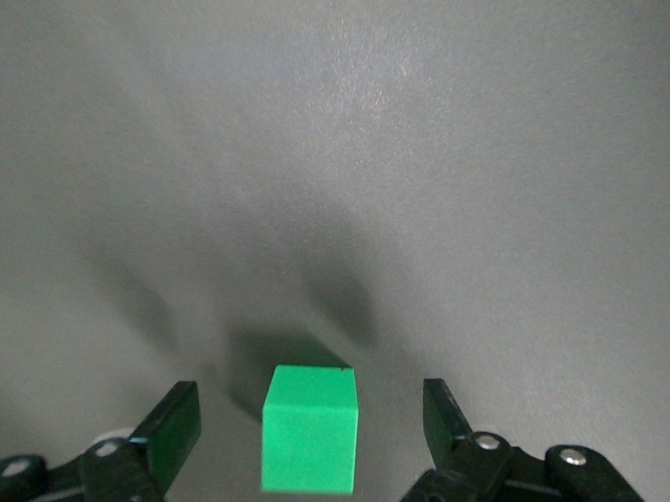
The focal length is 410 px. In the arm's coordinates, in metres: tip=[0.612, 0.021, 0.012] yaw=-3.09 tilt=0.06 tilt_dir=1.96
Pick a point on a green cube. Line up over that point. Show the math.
Green cube: at (310, 408)
Going straight down, the gripper lands at: (312, 408)
Error right in the image ≈ 0.000 m
Error up in the image ≈ 0.011 m
Image right, in the arm's axes = (cos(yaw), sin(yaw)) = (cos(-3.09), sin(-3.09)) = (-0.999, -0.052)
Image up, in the arm's axes = (-sin(yaw), cos(yaw)) = (0.052, -0.999)
Move = error right · image right + error up · image up = 0.000 · (-0.999, -0.052) + 0.011 · (0.052, -0.999) = (0.001, -0.011) m
New position = tip + move = (0.612, 0.021) + (0.001, -0.011) = (0.613, 0.010) m
Length of the move = √(0.001² + (-0.011)²) = 0.011 m
Lined up before moving (within 0.02 m)? 0.011 < 0.02, so yes
